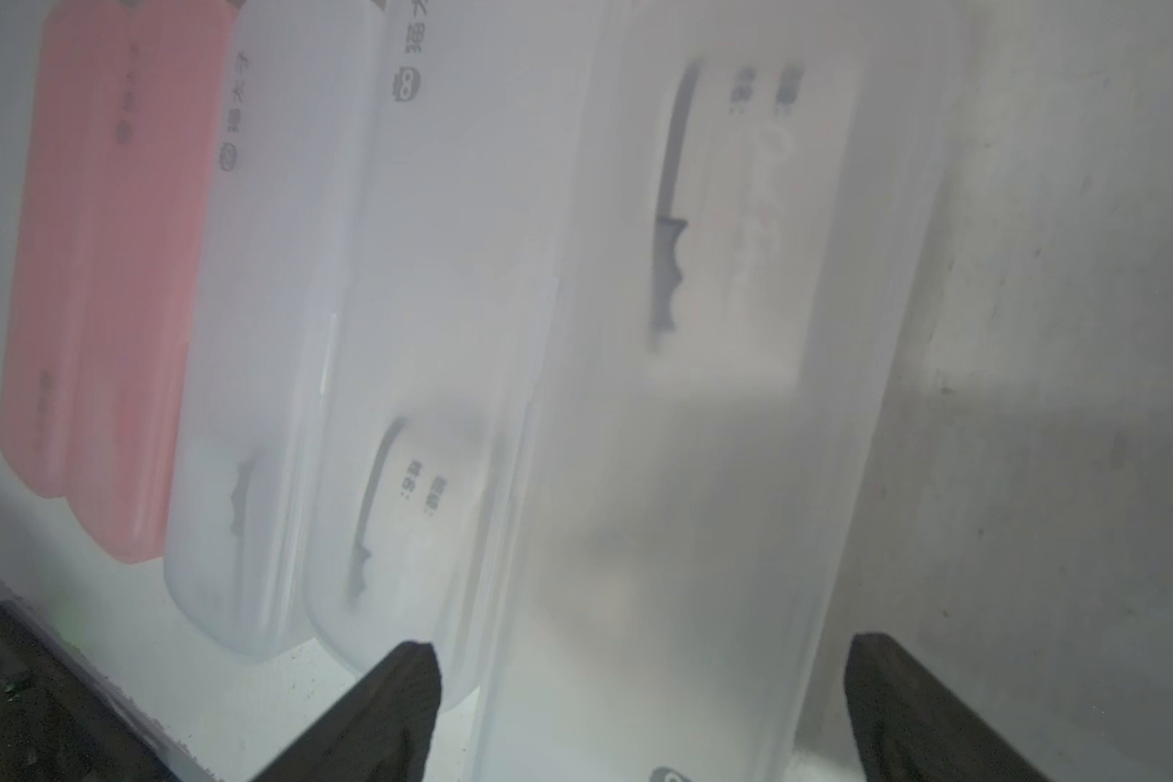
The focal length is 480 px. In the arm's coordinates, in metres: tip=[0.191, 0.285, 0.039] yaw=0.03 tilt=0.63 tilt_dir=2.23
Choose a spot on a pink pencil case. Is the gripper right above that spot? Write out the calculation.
Pink pencil case: at (128, 82)
Spot straight below the gripper: (663, 591)
Error right in the picture ≈ -0.234 m
Error up in the picture ≈ 0.171 m
Picture right, in the arm's axes = (cos(yaw), sin(yaw)) = (cos(0.03), sin(0.03)) = (1.000, 0.030)
Picture up, in the arm's axes = (-sin(yaw), cos(yaw)) = (-0.030, 1.000)
Move = error right × picture right + error up × picture up = -0.234 × (1.000, 0.030) + 0.171 × (-0.030, 1.000) = (-0.239, 0.164) m
Goal = tip + move = (0.191, 0.285) + (-0.239, 0.164) = (-0.048, 0.449) m
Length of the move = √((-0.239)² + 0.164²) = 0.290 m
Lined up (within 0.02 m)? 0.290 ≥ 0.02, so no
